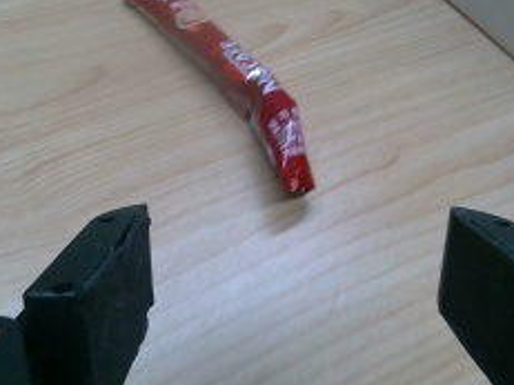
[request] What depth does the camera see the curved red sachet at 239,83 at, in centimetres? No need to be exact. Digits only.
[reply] 19
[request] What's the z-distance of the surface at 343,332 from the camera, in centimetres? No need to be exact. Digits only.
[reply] 15
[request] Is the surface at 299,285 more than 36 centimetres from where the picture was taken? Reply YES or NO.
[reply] NO
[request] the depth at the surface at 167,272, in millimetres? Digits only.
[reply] 157
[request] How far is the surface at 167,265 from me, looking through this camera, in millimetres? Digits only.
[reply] 159
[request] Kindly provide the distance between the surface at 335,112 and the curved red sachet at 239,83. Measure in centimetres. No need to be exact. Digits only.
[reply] 5
